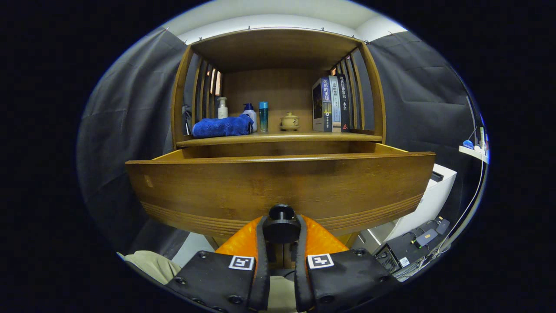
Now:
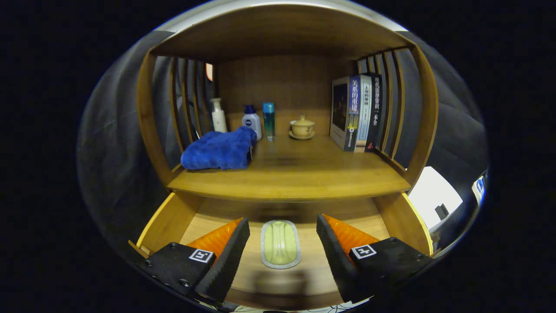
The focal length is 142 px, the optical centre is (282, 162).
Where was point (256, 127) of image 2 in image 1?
[252, 119]
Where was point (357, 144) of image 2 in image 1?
[333, 125]
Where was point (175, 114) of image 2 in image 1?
[195, 96]
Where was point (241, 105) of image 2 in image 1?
[241, 105]
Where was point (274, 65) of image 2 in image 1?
[268, 77]
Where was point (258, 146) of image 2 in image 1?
[254, 132]
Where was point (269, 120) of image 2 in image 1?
[263, 114]
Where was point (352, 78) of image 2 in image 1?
[323, 78]
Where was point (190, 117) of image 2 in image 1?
[204, 104]
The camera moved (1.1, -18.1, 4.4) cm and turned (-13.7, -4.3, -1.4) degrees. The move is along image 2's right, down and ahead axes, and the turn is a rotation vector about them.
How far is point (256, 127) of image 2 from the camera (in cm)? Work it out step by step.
Same point in image 1: (252, 119)
Lens distortion: too large to triangulate
Depth ≈ 41.3 cm
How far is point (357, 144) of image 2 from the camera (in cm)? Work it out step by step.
Same point in image 1: (333, 125)
Lens distortion: too large to triangulate
Depth ≈ 33.3 cm
